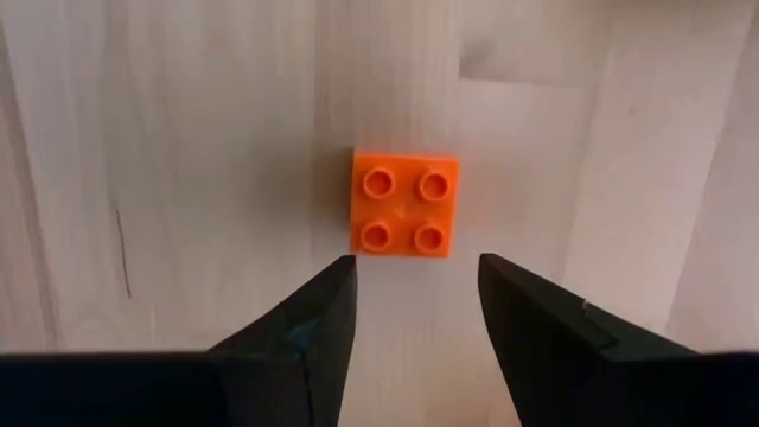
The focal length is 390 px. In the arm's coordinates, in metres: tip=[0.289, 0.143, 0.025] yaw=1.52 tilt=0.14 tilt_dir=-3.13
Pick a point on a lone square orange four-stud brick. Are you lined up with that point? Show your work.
Lone square orange four-stud brick: at (403, 205)
Spot straight below the gripper: (413, 268)
Gap right in the picture: about -0.004 m
Gap up in the picture: about 0.019 m
Picture right, in the arm's axes = (cos(yaw), sin(yaw)) = (cos(1.52), sin(1.52)) = (0.051, 0.999)
Picture up, in the arm's axes = (-sin(yaw), cos(yaw)) = (-0.999, 0.051)
Move = gap right * picture right + gap up * picture up = -0.004 * (0.051, 0.999) + 0.019 * (-0.999, 0.051) = (-0.019, -0.003) m
New position = tip + move = (0.289, 0.143) + (-0.019, -0.003) = (0.270, 0.140) m
Length of the move = sqrt((-0.019)^2 + (-0.003)^2) = 0.019 m
Lined up (within 0.02 m)? 0.019 < 0.02, so yes
